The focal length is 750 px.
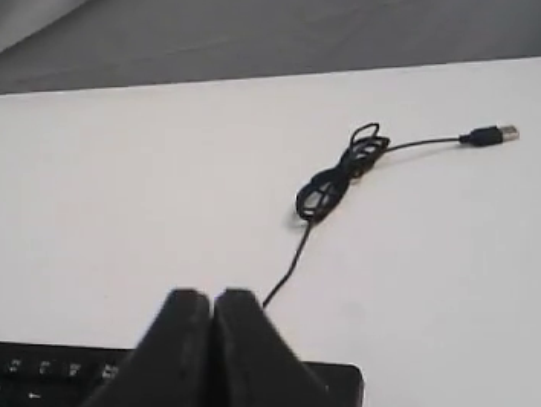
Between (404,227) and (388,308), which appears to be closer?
(388,308)

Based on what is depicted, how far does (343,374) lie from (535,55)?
0.682 meters

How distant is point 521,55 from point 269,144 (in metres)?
0.485

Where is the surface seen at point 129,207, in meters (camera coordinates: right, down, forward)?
(-0.106, 0.003, 0.560)

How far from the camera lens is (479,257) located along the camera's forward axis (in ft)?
1.494

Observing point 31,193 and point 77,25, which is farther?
point 77,25

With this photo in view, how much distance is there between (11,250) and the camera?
1.788ft

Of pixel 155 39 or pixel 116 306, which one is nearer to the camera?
pixel 116 306

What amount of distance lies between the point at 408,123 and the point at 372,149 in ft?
0.164

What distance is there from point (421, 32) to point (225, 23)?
0.249 metres

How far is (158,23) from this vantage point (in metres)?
0.999

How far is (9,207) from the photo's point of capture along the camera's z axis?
1.938 feet

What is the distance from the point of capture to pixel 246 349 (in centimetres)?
9.4

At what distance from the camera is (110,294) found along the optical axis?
486 mm

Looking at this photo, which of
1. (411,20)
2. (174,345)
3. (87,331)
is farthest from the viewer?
(411,20)

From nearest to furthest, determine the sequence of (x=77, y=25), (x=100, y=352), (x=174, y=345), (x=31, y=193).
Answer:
(x=174, y=345)
(x=100, y=352)
(x=31, y=193)
(x=77, y=25)

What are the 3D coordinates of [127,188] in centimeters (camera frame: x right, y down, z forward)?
(-11.1, -1.1, 57.9)

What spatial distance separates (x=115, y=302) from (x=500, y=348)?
0.753ft

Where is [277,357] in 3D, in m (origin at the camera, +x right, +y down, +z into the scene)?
(0.001, 0.019, 0.093)

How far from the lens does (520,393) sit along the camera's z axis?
14.98 inches

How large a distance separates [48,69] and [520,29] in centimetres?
63.6

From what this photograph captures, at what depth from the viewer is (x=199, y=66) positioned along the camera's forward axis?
1.035 metres

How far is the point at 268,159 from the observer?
1.882 ft
